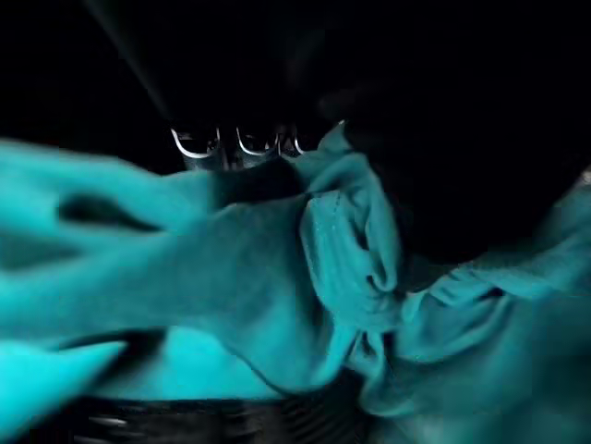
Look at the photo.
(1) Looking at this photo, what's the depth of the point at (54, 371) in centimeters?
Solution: I'd estimate 6.5 cm.
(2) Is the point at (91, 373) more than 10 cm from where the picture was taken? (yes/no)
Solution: no
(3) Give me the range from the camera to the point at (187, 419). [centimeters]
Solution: The depth is 8.3 cm.
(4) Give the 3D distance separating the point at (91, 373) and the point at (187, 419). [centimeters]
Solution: Around 3.0 cm.
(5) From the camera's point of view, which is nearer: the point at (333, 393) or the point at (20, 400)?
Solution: The point at (20, 400) is nearer the lens.
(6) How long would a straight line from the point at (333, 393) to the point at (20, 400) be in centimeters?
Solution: 7.4 cm
